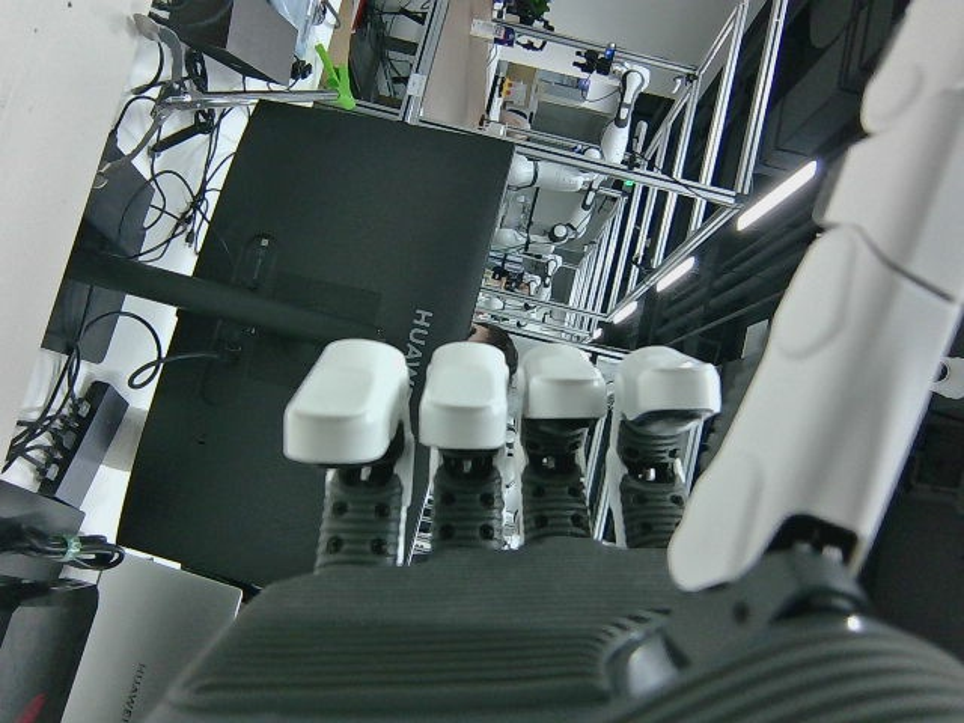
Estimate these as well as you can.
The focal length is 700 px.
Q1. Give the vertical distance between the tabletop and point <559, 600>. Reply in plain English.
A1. Its height is 37.3 centimetres.

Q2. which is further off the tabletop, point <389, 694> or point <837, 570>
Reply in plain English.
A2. It's point <837, 570>.

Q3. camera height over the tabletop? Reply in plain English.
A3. It's 34.8 centimetres up.

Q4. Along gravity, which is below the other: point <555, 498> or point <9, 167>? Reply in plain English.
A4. It's point <9, 167>.

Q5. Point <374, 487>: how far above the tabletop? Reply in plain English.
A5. Its height is 33.5 centimetres.

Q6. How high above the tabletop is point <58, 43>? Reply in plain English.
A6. Its height is 0.0 centimetres.

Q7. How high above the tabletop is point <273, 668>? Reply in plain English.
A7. Its height is 33.3 centimetres.

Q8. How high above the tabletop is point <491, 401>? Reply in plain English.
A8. It's 35.8 centimetres up.

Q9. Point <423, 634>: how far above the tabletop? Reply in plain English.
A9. It's 35.3 centimetres up.

